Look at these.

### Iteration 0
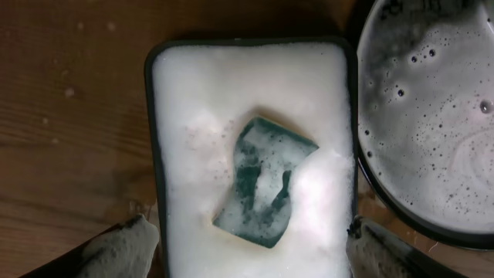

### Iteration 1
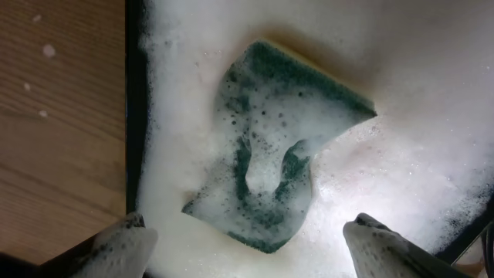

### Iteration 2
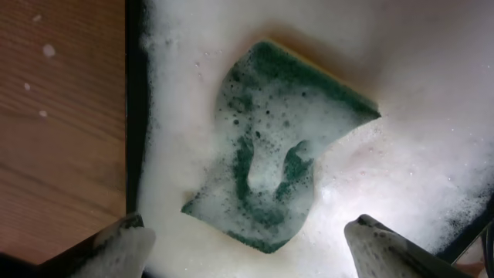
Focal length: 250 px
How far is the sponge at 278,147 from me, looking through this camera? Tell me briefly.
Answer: Close to 13.8 cm.
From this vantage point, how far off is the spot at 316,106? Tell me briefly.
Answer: Close to 12.8 cm.
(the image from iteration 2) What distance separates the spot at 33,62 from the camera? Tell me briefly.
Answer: The spot at 33,62 sits about 17.2 cm away.
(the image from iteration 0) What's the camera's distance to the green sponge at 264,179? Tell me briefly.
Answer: It's about 24.0 cm away.
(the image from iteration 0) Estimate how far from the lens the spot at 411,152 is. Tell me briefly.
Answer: 27.2 cm, roughly.
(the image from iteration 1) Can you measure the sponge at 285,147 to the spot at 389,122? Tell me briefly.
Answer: Somewhere around 5.4 cm.
